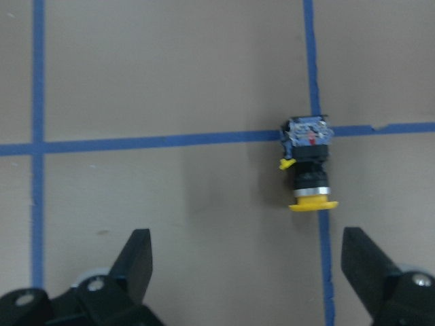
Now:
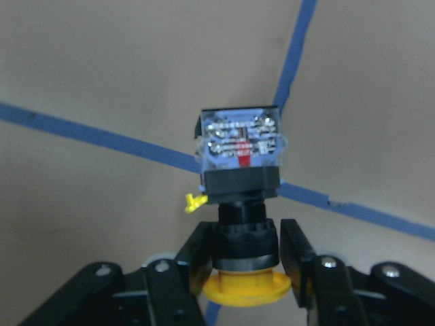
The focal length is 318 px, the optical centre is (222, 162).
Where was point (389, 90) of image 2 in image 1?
[382, 40]
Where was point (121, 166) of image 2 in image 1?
[228, 152]
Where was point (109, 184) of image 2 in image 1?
[225, 166]
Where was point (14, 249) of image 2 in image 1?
[181, 230]
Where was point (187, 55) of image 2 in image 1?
[242, 67]
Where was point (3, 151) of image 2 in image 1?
[154, 167]
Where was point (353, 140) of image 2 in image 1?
[372, 81]
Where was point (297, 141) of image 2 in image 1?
[334, 96]
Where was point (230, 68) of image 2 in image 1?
[272, 66]
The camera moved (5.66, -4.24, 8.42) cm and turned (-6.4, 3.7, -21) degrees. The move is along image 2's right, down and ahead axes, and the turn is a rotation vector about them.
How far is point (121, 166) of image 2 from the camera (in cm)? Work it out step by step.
Match in image 1: (228, 152)
Lens distortion: small
Corrected for the turn = (228, 152) rotated by (6.4, -3.7, 21) degrees = (218, 116)
Disparity in x = 218 - 121 = 97 px
Pixels from centre = 218 - 222 = -4 px
Depth = (focal length * move right - pixels from centre * move ahead) / disparity = (318 * 5.66 - (-4) * 8.42) / 97 = (1799.88 - (-33.68)) / 97 = 1833.56 / 97 = 18.9 cm
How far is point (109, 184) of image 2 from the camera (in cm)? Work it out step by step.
Match in image 1: (225, 166)
Lens distortion: small
Corrected for the turn = (225, 166) rotated by (6.4, -3.7, 21) degrees = (210, 128)
Disparity in x = 210 - 109 = 101 px
Pixels from centre = 210 - 222 = -12 px
Depth = (focal length * move right - pixels from centre * move ahead) / disparity = (318 * 5.66 - (-12) * 8.42) / 101 = (1799.88 - (-101.04)) / 101 = 1900.92 / 101 = 18.8 cm
